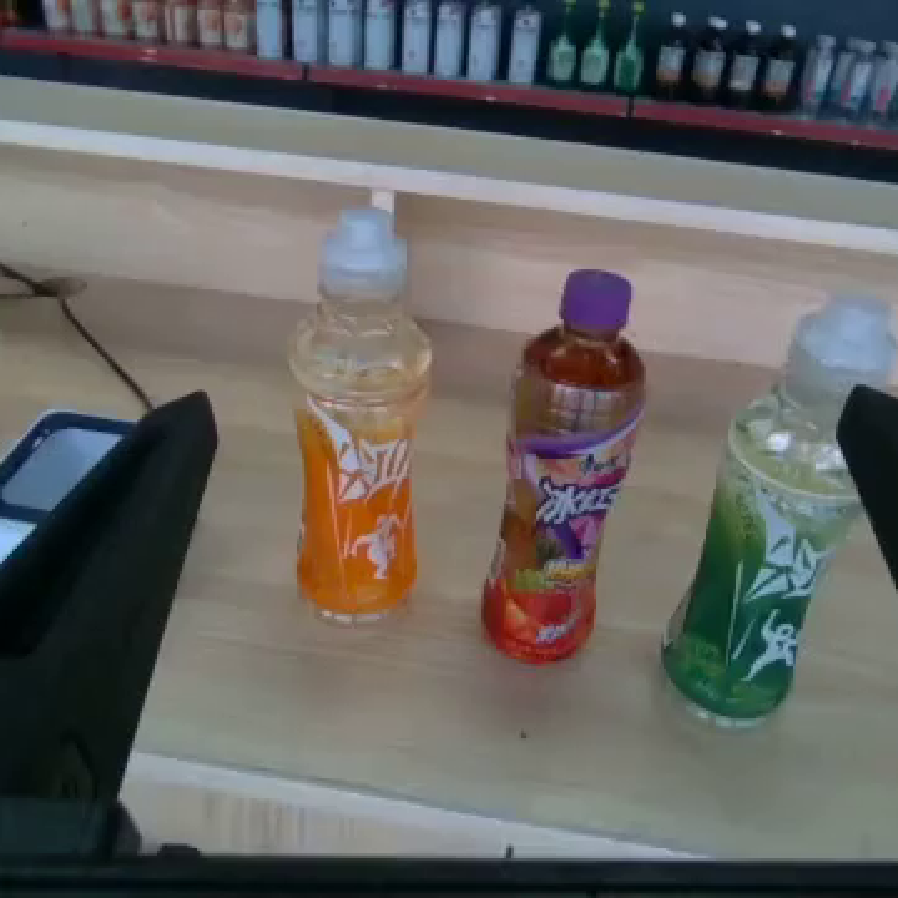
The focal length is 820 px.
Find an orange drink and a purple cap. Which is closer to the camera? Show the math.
Orange drink: pixel (362, 475), depth ≈ 37.8 cm
Purple cap: pixel (597, 303), depth ≈ 27.5 cm
Compare the depths: 27.5 < 37.8
Closer: purple cap
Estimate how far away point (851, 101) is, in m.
1.648
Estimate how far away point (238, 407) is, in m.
0.594
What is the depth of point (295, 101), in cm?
189.7
